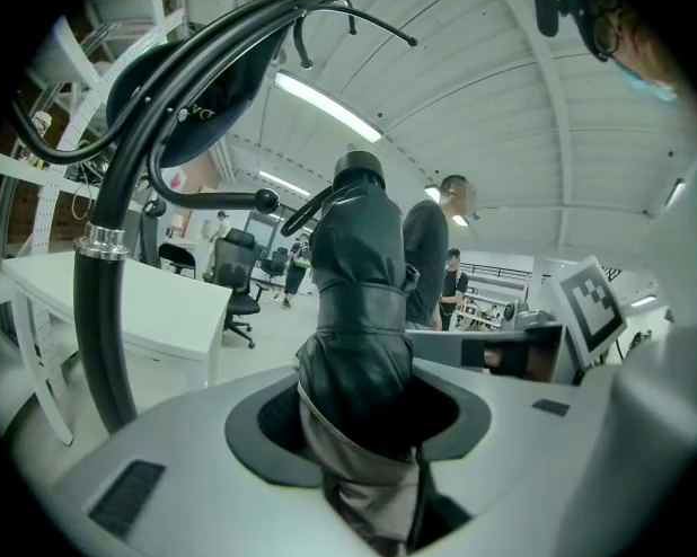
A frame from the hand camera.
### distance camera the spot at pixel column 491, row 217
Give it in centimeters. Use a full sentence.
In this image, the depth of the spot at pixel column 491, row 217 is roughly 243.7 cm.

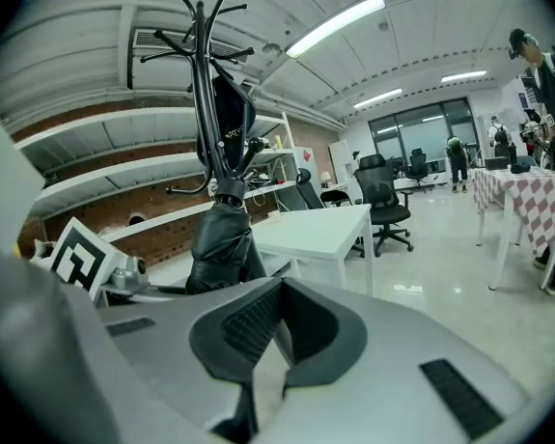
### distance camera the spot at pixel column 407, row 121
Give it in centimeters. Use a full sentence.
In this image, the depth of the spot at pixel column 407, row 121 is roughly 287.2 cm.

